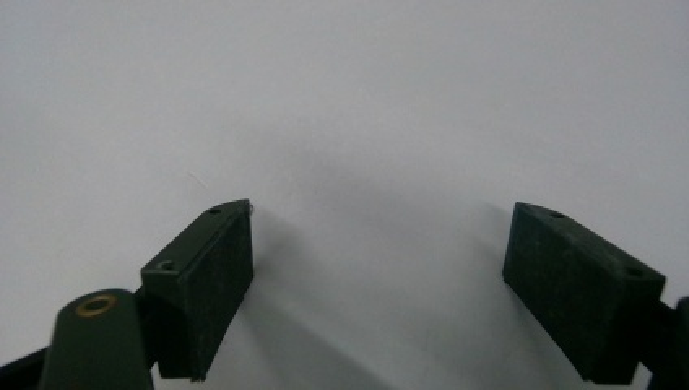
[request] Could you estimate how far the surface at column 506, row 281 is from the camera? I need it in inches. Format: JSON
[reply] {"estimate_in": 3.9}
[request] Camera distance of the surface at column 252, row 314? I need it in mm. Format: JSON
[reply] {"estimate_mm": 96}
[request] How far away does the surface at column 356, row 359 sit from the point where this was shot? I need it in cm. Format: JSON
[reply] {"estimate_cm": 9.0}
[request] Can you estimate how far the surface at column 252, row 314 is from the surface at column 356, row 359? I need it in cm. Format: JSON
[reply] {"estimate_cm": 3.0}
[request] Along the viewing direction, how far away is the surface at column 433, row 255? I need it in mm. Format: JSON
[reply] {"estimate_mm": 105}
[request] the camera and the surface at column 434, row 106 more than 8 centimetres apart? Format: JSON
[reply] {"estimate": true}
